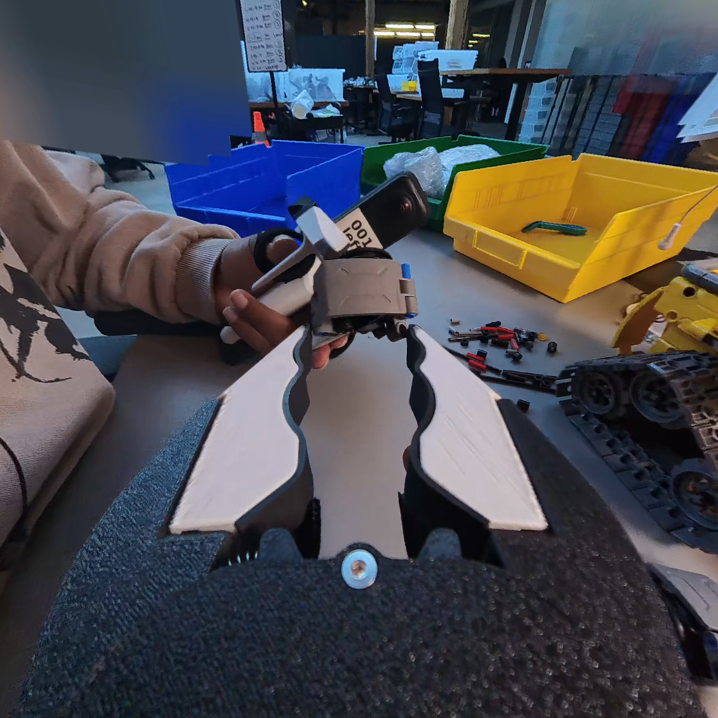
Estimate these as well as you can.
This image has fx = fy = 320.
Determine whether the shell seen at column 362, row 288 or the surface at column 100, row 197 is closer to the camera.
the shell seen at column 362, row 288
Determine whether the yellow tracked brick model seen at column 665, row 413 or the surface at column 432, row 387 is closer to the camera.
the surface at column 432, row 387
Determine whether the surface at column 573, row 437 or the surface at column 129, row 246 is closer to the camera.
the surface at column 573, row 437
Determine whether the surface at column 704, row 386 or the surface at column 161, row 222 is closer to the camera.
the surface at column 704, row 386
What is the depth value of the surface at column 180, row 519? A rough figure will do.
~6 centimeters
